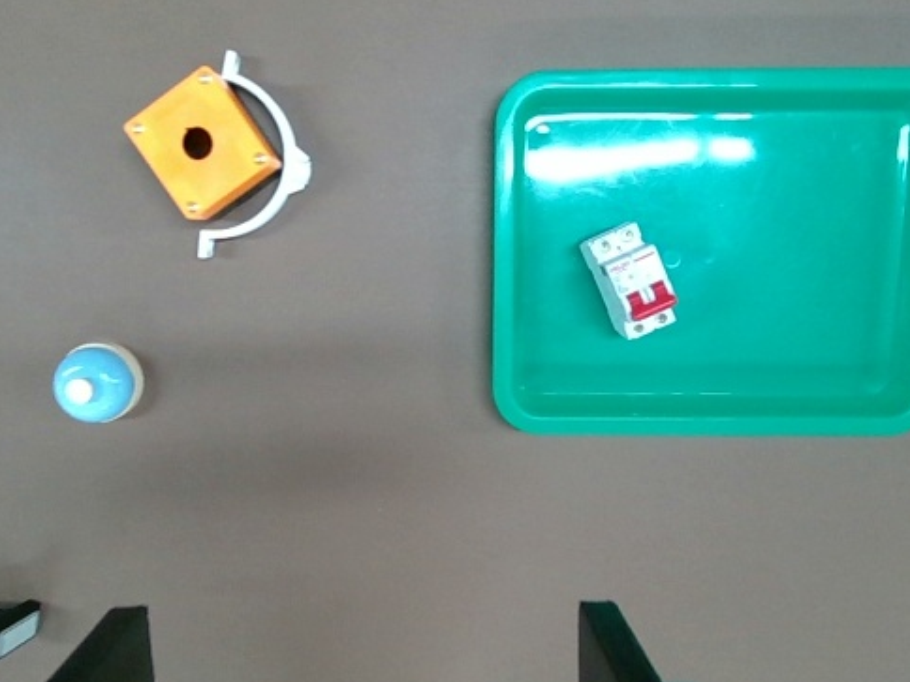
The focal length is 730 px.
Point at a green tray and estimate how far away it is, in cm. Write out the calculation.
Position in the image: (709, 81)
Endpoints: (731, 68), (731, 434)
Apparent span = 434 - 68 = 366 px
Actual span ~ 26.6 cm
Distance from the camera = focal length * actual span / apparent span = 730 * 26.6 / 366 = 53.1 cm
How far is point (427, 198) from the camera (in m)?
0.551
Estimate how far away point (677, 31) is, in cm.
52.5
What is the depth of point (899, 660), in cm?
59.7
